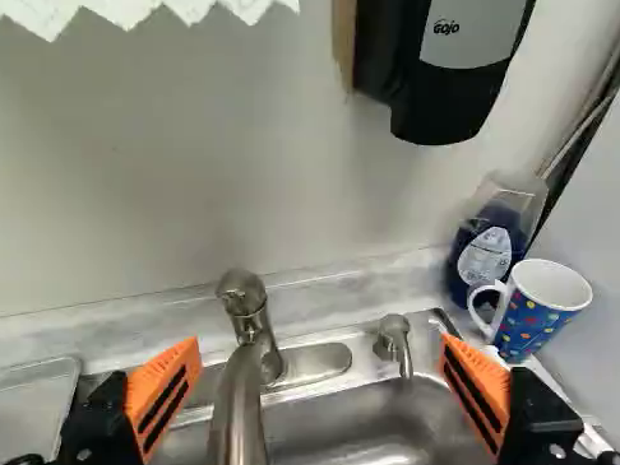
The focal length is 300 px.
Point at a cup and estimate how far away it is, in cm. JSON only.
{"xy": [545, 292], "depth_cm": 37.1}
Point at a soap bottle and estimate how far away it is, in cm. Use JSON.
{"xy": [491, 241], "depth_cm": 40.1}
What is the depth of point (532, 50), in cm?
31.8
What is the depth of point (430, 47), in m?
0.220
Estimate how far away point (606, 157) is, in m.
0.331
